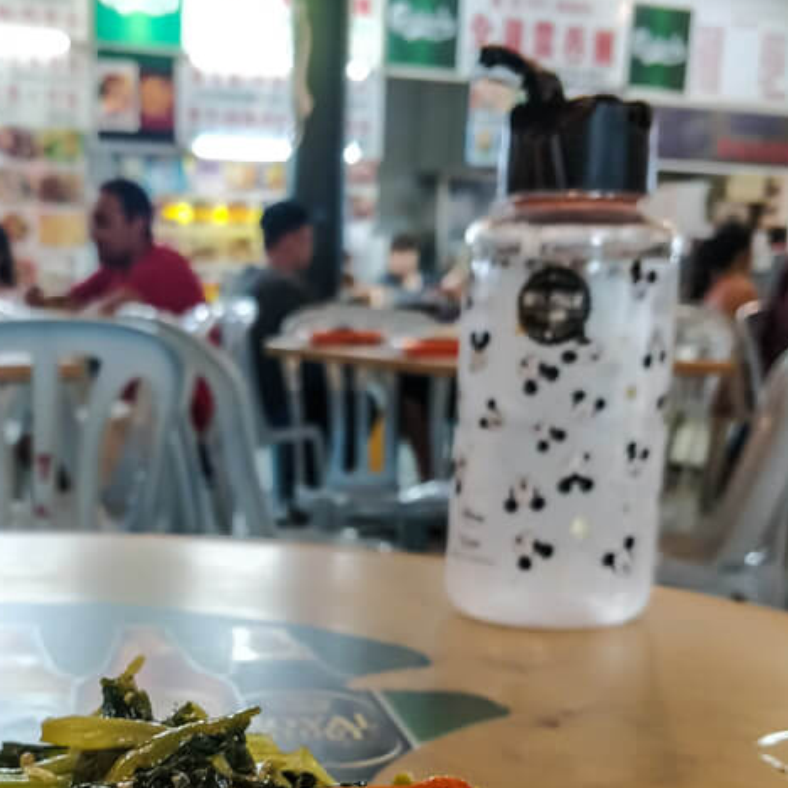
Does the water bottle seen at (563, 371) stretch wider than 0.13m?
no
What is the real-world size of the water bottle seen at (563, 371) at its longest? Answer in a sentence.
Judging from the image, the water bottle seen at (563, 371) is about 0.175m long.
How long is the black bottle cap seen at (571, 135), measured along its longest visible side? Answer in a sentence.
In the real world, the longest dimension of the black bottle cap seen at (571, 135) is about 0.066m.
